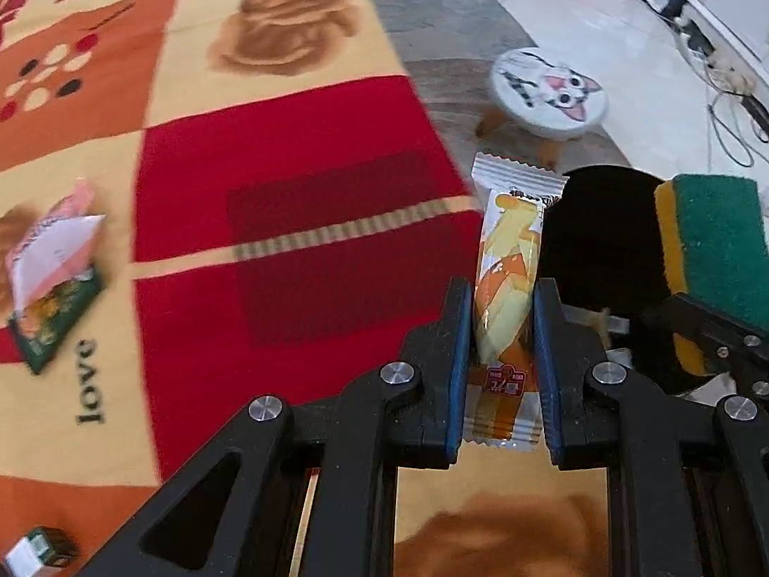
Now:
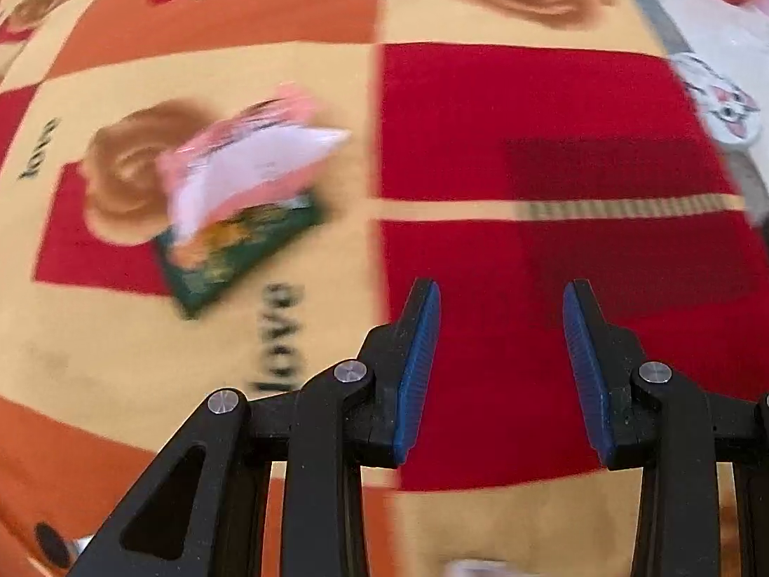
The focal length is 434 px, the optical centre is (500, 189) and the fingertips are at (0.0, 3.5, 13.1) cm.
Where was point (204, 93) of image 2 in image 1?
[33, 197]
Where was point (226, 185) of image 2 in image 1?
[38, 272]
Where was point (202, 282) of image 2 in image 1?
[39, 346]
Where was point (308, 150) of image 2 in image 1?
[81, 234]
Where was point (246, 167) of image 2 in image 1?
[47, 255]
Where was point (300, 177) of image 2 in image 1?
[80, 257]
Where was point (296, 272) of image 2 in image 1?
[91, 329]
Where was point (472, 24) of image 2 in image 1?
[220, 90]
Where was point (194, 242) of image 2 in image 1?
[28, 318]
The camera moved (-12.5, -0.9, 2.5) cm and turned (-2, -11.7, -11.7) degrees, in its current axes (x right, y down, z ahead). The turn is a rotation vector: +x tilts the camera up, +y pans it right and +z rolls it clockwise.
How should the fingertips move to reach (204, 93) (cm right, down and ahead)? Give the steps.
In image 1: (33, 197)
Lens distortion: too large to triangulate
Estimated depth ~ 23.2 cm
Right of the camera ~ -19.5 cm
Down from the camera ~ -6.3 cm
Offset = (right, down, depth) - fingertips = (-19.5, -6.3, 23.2) - (0.0, 3.5, 13.1) = (-19.5, -9.8, 10.1) cm
If I closed now, would that point be between the fingertips? no
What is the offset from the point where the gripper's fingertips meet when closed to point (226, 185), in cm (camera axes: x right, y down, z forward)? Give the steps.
In image 1: (38, 272)
Lens distortion: too large to triangulate
Estimated depth ~ 17.0 cm
Right of the camera ~ -12.5 cm
Down from the camera ~ -0.2 cm
Offset = (right, down, depth) - fingertips = (-12.5, -0.2, 17.0) - (0.0, 3.5, 13.1) = (-12.5, -3.7, 3.9) cm
If I closed now, would that point be between the fingertips? no
